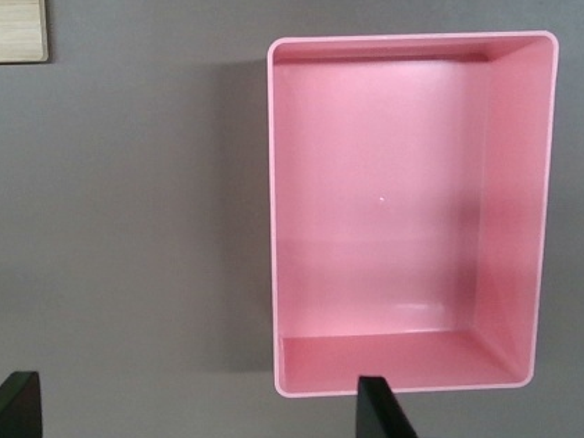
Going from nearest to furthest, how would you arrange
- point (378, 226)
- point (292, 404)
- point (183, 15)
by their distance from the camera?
point (183, 15)
point (378, 226)
point (292, 404)

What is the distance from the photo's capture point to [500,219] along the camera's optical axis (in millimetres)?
560

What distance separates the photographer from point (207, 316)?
58.2 centimetres

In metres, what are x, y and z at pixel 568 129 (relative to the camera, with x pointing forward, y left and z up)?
(0.576, -0.283, 0.093)

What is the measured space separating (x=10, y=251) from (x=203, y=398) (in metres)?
0.265

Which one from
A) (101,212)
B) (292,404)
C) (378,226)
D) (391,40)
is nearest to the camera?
(391,40)

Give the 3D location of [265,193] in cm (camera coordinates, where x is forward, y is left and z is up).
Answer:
(55.7, 2.8, 2.7)

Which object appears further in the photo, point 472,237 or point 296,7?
point 472,237

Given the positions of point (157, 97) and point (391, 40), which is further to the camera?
point (157, 97)

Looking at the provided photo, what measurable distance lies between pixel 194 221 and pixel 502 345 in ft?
1.099

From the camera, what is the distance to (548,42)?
0.460 m

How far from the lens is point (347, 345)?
585 millimetres

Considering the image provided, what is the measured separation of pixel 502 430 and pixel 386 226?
0.938 feet

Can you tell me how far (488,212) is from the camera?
0.578 m

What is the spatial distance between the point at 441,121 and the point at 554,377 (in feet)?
1.066

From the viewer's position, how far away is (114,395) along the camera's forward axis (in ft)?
1.941

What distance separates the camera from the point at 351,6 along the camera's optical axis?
1.712ft

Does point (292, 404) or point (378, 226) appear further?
point (292, 404)

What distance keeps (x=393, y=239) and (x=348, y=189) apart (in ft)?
0.240

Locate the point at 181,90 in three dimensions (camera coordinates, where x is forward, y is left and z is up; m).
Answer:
(0.522, 0.111, 0.128)

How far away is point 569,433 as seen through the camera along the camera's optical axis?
66.4 centimetres

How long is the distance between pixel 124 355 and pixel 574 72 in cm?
55.7

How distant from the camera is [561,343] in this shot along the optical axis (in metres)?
0.635
